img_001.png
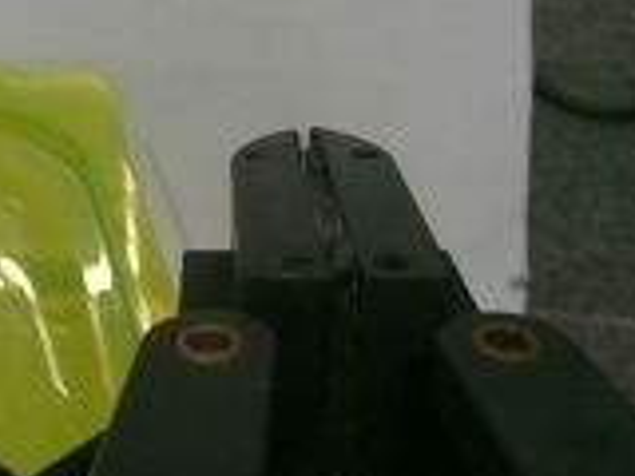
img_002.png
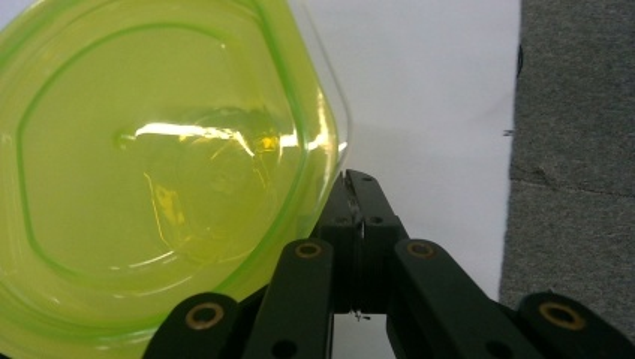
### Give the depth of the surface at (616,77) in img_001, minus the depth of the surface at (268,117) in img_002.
36.9 inches.

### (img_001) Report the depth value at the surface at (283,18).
About 8.8 inches.

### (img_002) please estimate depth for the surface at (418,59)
About 6.0 inches.

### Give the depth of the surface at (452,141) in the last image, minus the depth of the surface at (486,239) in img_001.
-2.3 inches.

